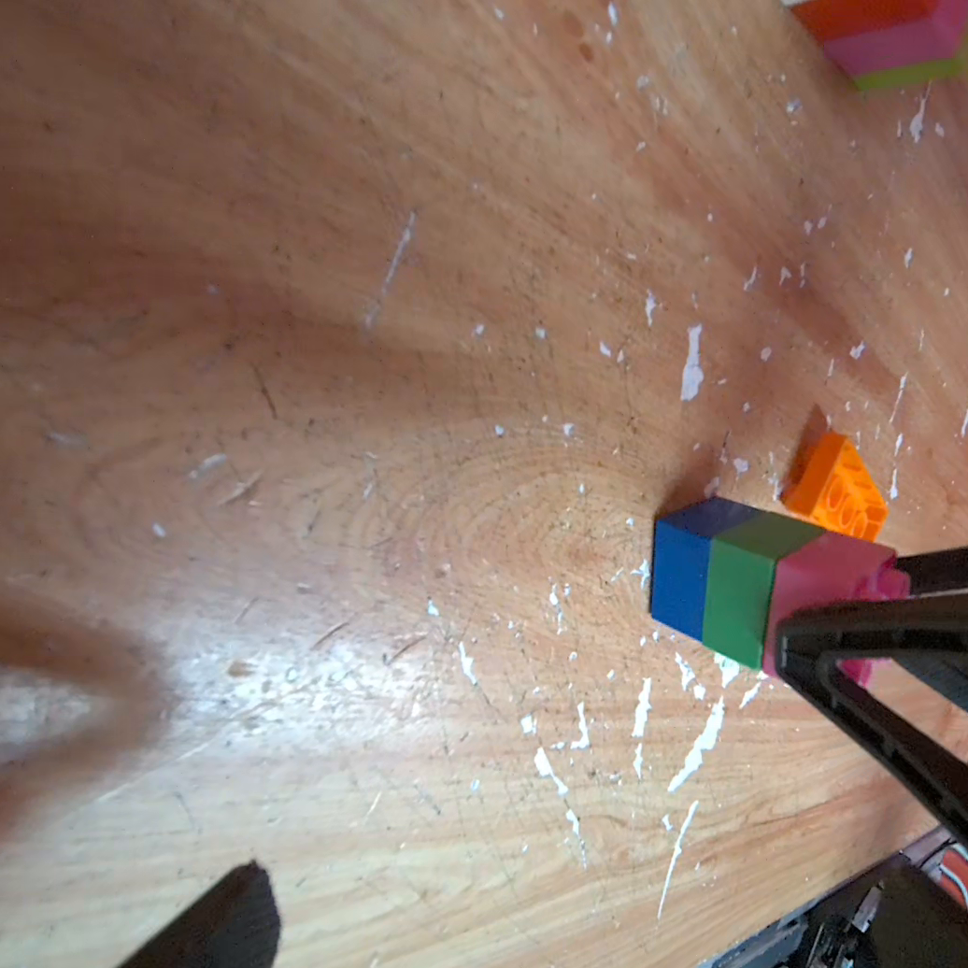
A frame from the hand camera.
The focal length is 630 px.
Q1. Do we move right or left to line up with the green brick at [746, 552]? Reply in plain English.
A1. Relative to the end effector, the green brick at [746, 552] falls on the right.

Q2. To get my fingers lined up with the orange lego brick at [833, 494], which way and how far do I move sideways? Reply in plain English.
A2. The horizontal offset in the image from the tool tip to the orange lego brick at [833, 494] is 97 mm to the right.

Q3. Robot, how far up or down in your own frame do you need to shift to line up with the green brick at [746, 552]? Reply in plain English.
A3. The up/down offset of the green brick at [746, 552] from the tool axis, in the gripper's own frame, is 11 mm up.

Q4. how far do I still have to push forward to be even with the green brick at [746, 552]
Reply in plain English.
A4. The approach-axis offset between the TCP and the green brick at [746, 552] is 84 mm.

